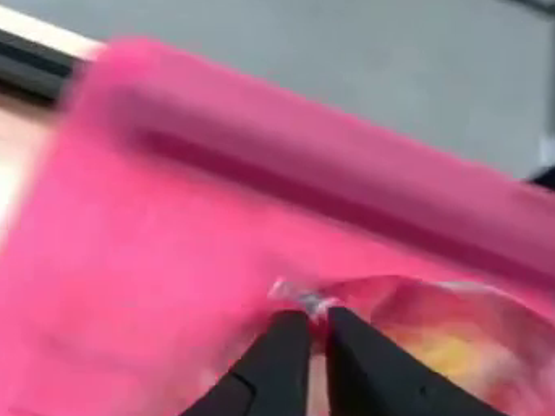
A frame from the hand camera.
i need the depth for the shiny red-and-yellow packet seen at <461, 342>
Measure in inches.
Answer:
~9.6 inches.
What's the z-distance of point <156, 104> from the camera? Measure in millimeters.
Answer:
~210 millimeters.
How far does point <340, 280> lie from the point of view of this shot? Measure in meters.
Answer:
~0.249 meters.
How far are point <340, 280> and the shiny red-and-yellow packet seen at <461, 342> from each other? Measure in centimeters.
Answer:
~6.3 centimeters.
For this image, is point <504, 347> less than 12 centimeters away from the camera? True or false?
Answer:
False.
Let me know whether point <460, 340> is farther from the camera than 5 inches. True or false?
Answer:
True.
